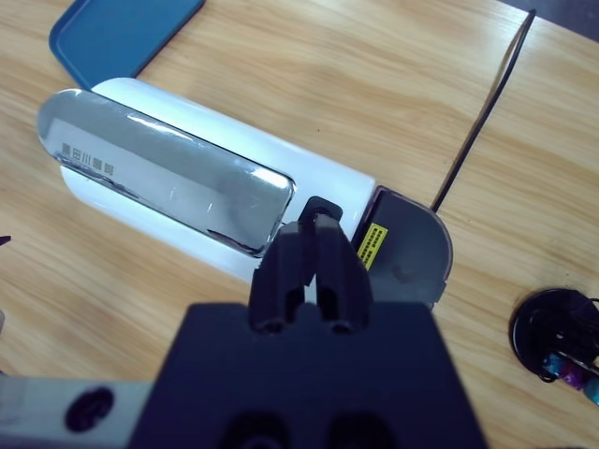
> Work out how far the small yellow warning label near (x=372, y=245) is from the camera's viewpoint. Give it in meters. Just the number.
0.200
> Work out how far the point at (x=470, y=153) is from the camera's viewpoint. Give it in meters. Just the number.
0.348
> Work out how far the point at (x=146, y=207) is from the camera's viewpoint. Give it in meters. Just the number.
0.169
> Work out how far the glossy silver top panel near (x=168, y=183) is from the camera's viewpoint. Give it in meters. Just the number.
0.160
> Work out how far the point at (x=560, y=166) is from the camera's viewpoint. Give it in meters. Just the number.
0.335
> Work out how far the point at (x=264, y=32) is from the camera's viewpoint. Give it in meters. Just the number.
0.381
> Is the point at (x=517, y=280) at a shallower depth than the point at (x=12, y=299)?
yes
